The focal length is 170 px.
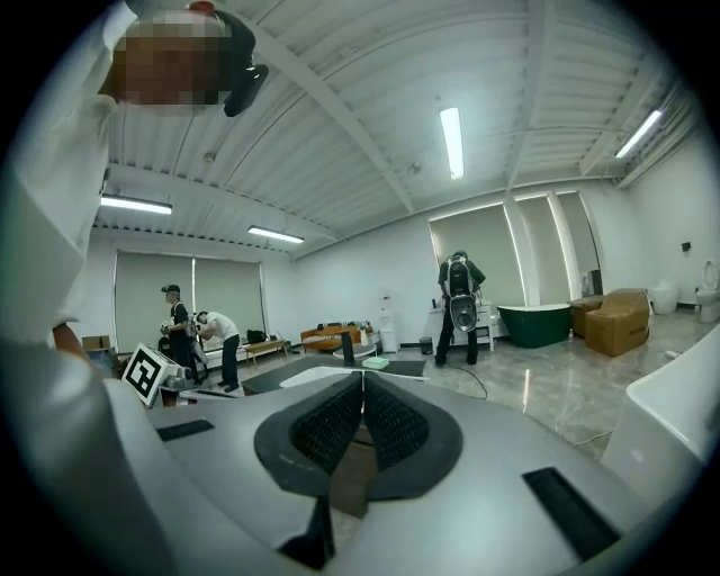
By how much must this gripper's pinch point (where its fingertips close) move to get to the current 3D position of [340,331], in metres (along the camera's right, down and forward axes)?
(-0.538, 0.979, 3.855)

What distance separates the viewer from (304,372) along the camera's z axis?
0.852 m

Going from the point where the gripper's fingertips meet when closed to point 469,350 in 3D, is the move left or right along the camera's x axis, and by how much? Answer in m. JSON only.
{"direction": "right", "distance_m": 1.507}

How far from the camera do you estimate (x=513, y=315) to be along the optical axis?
81.46 inches

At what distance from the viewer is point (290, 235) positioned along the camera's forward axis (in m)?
3.135

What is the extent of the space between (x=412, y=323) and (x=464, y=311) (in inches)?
60.46

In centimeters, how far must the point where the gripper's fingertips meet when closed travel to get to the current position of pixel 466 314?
234.4

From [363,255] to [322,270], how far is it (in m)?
1.343

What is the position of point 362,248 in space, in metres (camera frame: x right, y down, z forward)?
(-0.009, -0.975, 4.059)

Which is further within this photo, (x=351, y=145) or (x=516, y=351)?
(x=516, y=351)

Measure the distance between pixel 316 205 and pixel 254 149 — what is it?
59.69 inches

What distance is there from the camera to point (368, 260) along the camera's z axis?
3.984 metres

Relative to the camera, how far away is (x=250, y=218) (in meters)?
2.831

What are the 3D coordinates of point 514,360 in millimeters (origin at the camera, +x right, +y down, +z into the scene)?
(2041, 977, 1732)

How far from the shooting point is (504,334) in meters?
2.471

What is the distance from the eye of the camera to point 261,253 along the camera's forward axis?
4.330 m

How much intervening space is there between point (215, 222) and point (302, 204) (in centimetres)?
180.6

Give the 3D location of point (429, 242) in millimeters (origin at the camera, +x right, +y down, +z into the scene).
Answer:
(1370, -950, 3332)

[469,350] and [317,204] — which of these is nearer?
[469,350]

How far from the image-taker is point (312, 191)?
2.472 metres

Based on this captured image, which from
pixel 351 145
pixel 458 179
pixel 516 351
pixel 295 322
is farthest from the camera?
pixel 295 322

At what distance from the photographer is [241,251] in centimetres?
382.8

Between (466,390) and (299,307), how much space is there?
4765 mm

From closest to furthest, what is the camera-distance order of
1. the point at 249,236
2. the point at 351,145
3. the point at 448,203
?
the point at 351,145 → the point at 448,203 → the point at 249,236

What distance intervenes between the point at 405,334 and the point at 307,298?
3.002 m

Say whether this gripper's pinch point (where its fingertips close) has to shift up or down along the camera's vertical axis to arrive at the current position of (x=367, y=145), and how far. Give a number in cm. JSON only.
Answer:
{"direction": "up", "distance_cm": 165.5}

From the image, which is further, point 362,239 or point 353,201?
point 362,239
